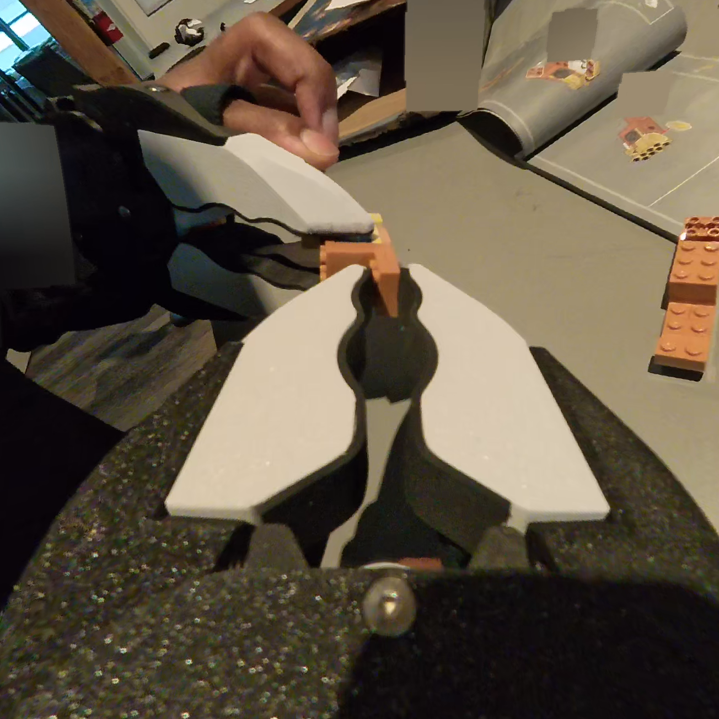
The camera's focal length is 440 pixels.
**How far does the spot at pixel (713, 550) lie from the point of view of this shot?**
In camera coordinates, the spot at pixel (713, 550) has a depth of 61 millimeters.

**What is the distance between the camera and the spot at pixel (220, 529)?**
The range from the camera to the spot at pixel (220, 529) is 66 millimeters.

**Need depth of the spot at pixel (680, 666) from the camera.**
Along the camera's viewing axis, the spot at pixel (680, 666) is 48 millimeters out.

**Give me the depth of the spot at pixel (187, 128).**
Measured from the camera, the spot at pixel (187, 128) is 147 millimeters away.

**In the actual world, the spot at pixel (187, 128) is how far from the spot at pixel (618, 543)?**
distance from the spot at pixel (187, 128) to the spot at pixel (618, 543) is roughly 165 millimeters

